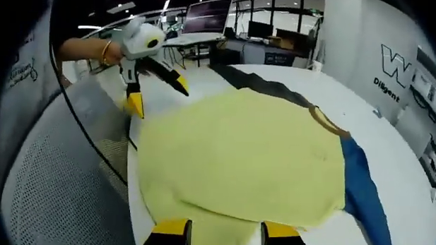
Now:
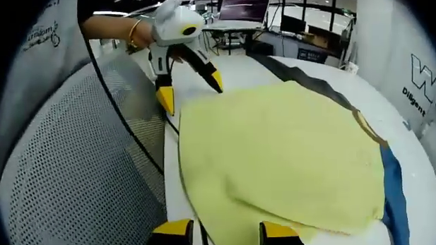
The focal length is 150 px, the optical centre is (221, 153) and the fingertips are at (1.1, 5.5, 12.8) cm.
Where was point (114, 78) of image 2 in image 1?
[84, 105]
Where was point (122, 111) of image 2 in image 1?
[91, 134]
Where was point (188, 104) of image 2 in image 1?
[147, 122]
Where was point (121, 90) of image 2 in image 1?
[90, 115]
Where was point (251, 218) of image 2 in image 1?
[210, 222]
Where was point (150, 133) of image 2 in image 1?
[116, 152]
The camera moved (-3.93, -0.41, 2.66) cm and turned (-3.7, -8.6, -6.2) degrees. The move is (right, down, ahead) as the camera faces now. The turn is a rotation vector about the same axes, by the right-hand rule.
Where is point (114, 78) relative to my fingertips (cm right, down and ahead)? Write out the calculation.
In image 1: (84, 105)
Lens distortion: too large to triangulate
Depth by eye ≈ 15.8 cm
Right of the camera ≈ -15.9 cm
Down from the camera ≈ -11.3 cm
Offset = (right, down, depth) - fingertips = (-15.9, -11.3, 15.8) - (1.1, 5.5, 12.8) = (-17.0, -16.8, 3.0) cm
Is that point where the fingertips would close? no
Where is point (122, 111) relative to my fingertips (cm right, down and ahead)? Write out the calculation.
In image 1: (91, 134)
Lens distortion: too large to triangulate
Depth by eye ≈ 16.3 cm
Right of the camera ≈ -13.4 cm
Down from the camera ≈ -5.8 cm
Offset = (right, down, depth) - fingertips = (-13.4, -5.8, 16.3) - (1.1, 5.5, 12.8) = (-14.5, -11.3, 3.5) cm
Is that point where the fingertips would close? no
